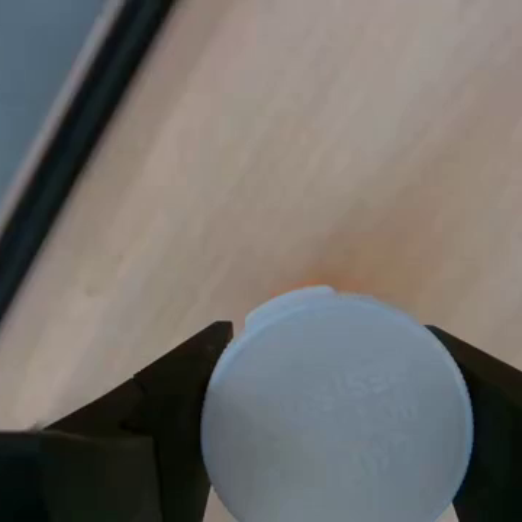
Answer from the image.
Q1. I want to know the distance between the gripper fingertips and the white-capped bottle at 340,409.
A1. ~3.6 cm

